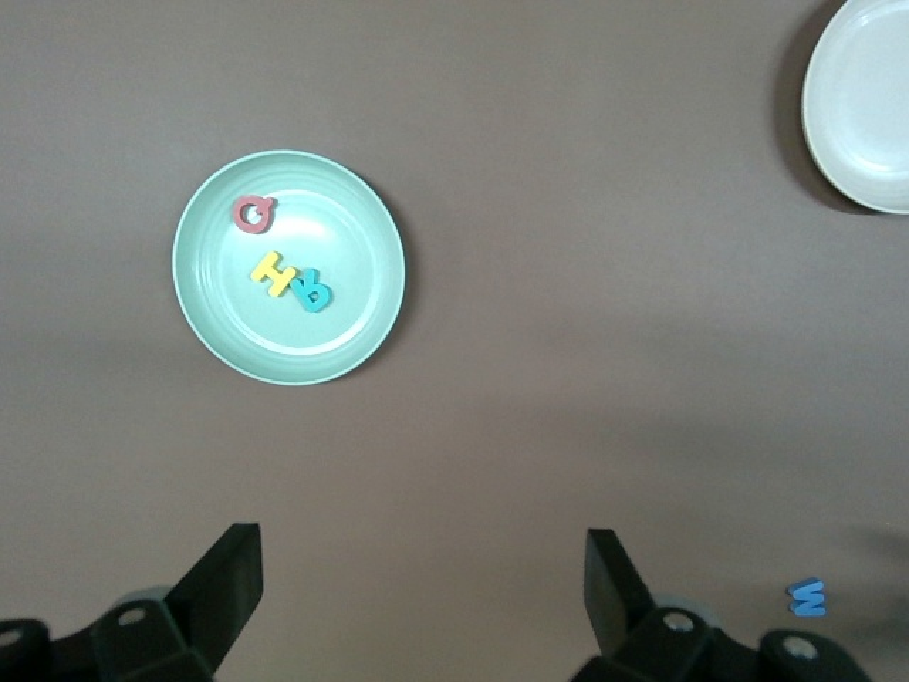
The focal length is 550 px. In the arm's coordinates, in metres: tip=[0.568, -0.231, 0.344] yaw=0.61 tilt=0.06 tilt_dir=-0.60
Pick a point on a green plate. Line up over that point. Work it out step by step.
Green plate: at (333, 230)
Spot straight below the gripper: (439, 359)
Gap right in the image ≈ -0.090 m
Gap up in the image ≈ 0.118 m
Image right, in the arm's axes = (cos(yaw), sin(yaw)) = (cos(0.61), sin(0.61)) = (0.820, 0.573)
Image up, in the arm's axes = (-sin(yaw), cos(yaw)) = (-0.573, 0.820)
Move = gap right * image right + gap up * image up = -0.090 * (0.820, 0.573) + 0.118 * (-0.573, 0.820) = (-0.141, 0.045) m
Target = tip + move = (0.568, -0.231) + (-0.141, 0.045) = (0.427, -0.186) m
Length of the move = sqrt((-0.141)^2 + 0.045^2) = 0.148 m
Lined up to begin with (within 0.02 m)? 0.148 >= 0.02, so no
